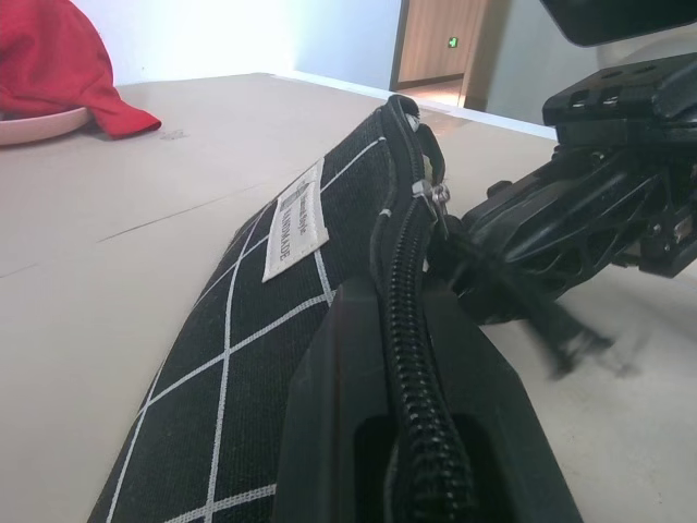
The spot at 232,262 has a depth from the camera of 19 cm.
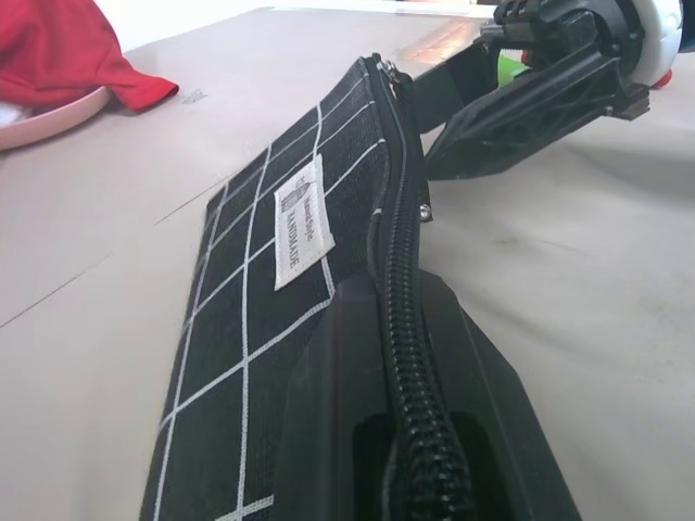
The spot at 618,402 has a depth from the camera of 14 cm.
